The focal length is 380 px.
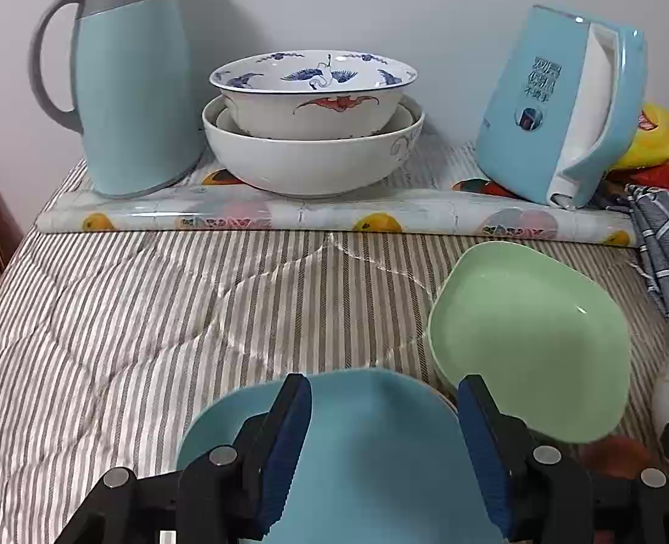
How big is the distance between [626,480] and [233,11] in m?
0.473

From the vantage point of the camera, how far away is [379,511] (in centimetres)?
15.8

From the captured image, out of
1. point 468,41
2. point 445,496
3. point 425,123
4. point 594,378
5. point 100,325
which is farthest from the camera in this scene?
point 425,123

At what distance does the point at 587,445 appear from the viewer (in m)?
0.159

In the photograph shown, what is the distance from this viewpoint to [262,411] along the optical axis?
0.172m

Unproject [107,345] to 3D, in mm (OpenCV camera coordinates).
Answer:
(-164, 49, 228)

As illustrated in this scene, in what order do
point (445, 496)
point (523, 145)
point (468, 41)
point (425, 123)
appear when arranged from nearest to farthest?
point (445, 496)
point (523, 145)
point (468, 41)
point (425, 123)

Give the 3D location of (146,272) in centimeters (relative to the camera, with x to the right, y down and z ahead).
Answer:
(-15.1, -0.1, 27.3)

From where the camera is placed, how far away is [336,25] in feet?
1.156

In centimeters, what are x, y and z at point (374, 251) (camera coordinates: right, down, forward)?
(3.1, -1.6, 29.4)

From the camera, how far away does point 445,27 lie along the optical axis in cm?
34.9

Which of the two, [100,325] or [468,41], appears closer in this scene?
[100,325]

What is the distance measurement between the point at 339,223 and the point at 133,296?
0.564 ft

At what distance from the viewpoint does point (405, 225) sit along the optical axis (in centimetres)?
29.5

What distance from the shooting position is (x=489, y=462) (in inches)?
2.97

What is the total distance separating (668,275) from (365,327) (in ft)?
0.975

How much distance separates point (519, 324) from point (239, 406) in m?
0.202

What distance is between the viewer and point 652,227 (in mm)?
264

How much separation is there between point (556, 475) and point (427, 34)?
0.436 meters

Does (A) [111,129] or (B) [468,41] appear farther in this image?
(B) [468,41]

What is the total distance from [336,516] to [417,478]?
4.6cm

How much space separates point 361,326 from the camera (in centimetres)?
24.6

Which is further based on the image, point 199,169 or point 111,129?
point 199,169
